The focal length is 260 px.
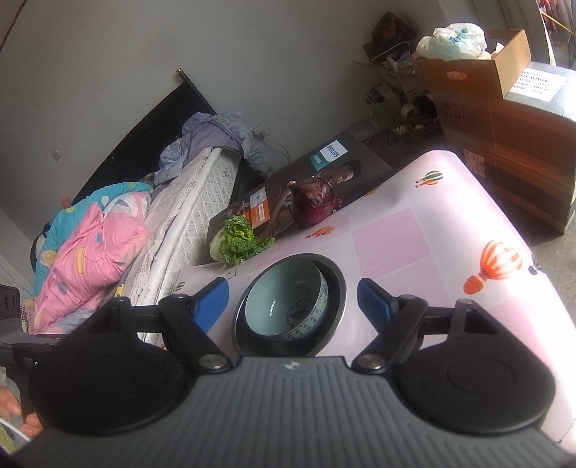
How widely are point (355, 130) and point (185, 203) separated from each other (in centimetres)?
112.9

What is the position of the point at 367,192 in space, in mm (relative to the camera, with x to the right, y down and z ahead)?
(154, -55, 531)

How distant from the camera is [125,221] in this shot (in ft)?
2.934

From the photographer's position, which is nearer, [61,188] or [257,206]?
[257,206]

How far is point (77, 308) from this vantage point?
2.297 ft

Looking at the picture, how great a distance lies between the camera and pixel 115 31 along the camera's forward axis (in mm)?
1205

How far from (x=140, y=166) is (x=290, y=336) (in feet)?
6.393

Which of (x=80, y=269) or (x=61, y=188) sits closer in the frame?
(x=80, y=269)

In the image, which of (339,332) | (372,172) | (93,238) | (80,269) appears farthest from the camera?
(93,238)

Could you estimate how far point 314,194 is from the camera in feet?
1.650

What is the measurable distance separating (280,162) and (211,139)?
1.948ft

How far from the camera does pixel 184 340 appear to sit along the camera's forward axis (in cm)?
6.3

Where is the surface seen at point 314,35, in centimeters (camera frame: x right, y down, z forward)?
(13.6, -109.3, 133.2)

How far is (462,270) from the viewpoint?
25.9 cm

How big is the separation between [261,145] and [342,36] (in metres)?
0.894

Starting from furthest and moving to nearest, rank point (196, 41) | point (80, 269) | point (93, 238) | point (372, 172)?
1. point (196, 41)
2. point (93, 238)
3. point (80, 269)
4. point (372, 172)

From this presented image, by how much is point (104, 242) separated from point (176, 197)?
342mm

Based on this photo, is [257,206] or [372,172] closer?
[372,172]

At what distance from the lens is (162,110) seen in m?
1.556

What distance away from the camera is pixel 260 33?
131.9 centimetres

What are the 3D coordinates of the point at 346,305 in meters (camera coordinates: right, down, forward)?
(0.069, 0.109, 0.323)

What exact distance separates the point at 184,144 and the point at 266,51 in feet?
2.438

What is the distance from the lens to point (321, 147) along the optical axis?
79.2 centimetres
